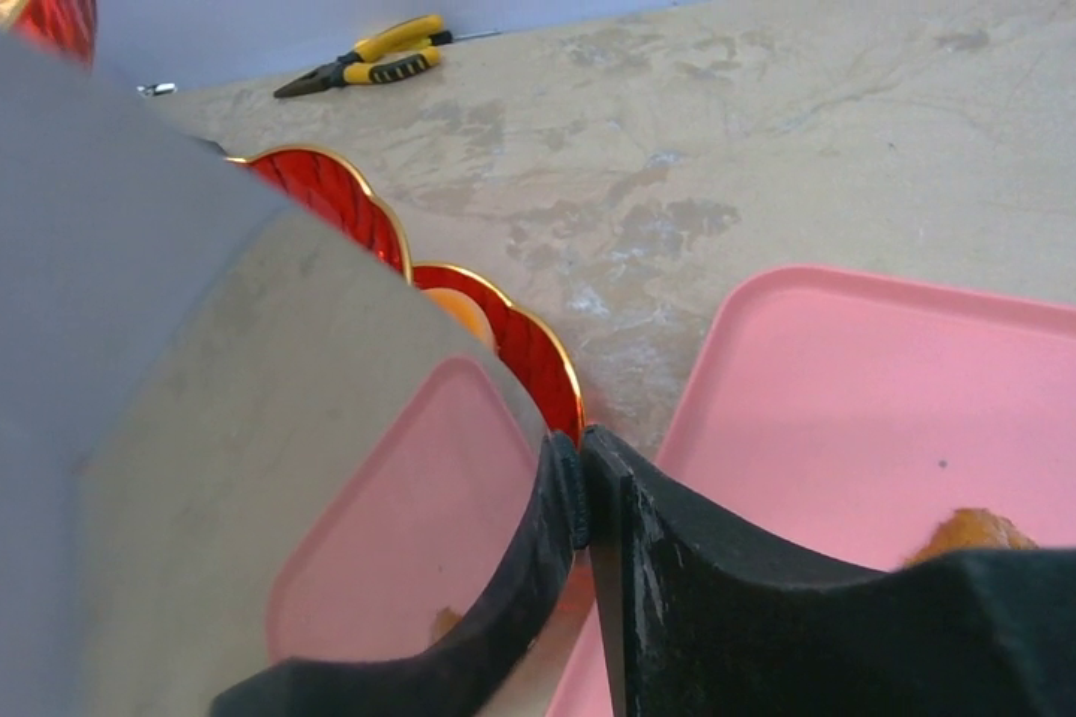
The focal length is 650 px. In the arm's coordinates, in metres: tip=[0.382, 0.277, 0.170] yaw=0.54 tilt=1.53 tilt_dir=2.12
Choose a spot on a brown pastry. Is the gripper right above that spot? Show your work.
Brown pastry: pixel (978, 529)
Spot straight below the gripper: (625, 606)
Gap right in the image: about 0.126 m
Gap up in the image: about 0.011 m
Image right, in the arm's axes = (cos(yaw), sin(yaw)) = (cos(0.54), sin(0.54)) = (0.858, 0.514)
Image up, in the arm's axes = (-sin(yaw), cos(yaw)) = (-0.514, 0.858)
Move = gap right * image right + gap up * image up = 0.126 * (0.858, 0.514) + 0.011 * (-0.514, 0.858) = (0.102, 0.074) m
Target = tip + move = (0.382, 0.277) + (0.102, 0.074) = (0.484, 0.351) m
Distance to move = sqrt(0.102^2 + 0.074^2) = 0.126 m
Lined up (within 0.02 m)? 0.126 >= 0.02, so no
